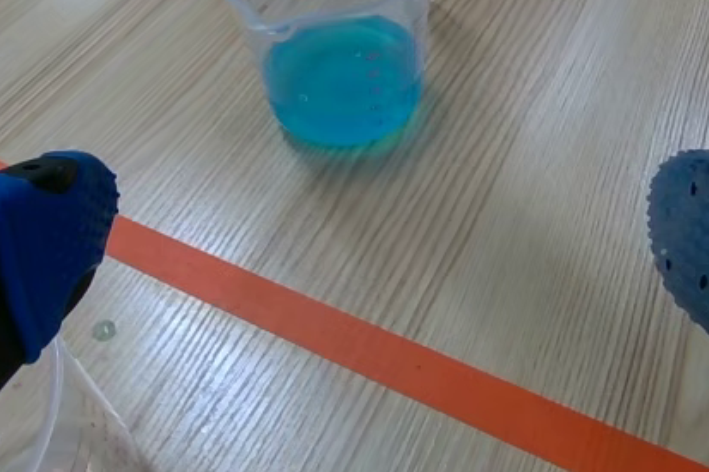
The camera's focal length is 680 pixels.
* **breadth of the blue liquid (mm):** 68
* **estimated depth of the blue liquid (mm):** 285
